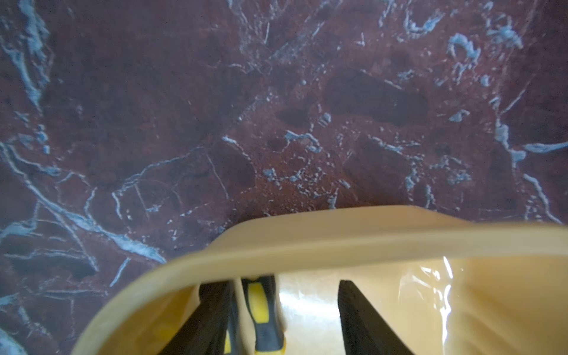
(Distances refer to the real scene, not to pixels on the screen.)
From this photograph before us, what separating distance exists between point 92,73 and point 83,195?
0.063m

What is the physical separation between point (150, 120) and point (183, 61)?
0.034m

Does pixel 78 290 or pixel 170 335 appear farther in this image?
pixel 78 290

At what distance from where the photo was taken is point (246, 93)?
104 millimetres

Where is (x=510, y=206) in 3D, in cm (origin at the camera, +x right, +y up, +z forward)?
(12.2, -1.5, 10.6)

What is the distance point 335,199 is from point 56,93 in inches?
6.30

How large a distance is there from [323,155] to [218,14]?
0.085 metres

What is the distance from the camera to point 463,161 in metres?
0.104

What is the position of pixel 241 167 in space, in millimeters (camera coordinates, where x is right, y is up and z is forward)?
(-23, 5, 108)

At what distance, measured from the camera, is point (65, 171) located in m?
0.112

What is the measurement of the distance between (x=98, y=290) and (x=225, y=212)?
9.2 centimetres

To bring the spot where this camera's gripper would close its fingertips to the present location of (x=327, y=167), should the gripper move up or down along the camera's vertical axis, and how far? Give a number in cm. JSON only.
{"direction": "up", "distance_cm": 5.5}

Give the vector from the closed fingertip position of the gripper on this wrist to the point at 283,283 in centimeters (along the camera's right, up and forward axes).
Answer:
(0.0, -0.5, 1.6)

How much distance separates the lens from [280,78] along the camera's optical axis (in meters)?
0.102

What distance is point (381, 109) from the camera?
103 mm

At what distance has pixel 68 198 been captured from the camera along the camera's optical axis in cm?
11.4

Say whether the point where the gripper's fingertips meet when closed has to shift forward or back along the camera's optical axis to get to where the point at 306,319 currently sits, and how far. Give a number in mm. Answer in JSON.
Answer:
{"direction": "forward", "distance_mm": 18}

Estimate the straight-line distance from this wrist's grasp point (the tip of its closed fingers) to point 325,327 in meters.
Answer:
0.043

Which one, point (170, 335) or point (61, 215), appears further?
point (61, 215)

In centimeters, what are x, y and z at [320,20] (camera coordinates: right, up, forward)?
(1.8, 7.2, 9.9)

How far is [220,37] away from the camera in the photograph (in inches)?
3.97

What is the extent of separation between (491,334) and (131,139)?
203mm

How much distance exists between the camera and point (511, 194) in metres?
0.106

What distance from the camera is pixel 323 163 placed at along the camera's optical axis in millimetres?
107
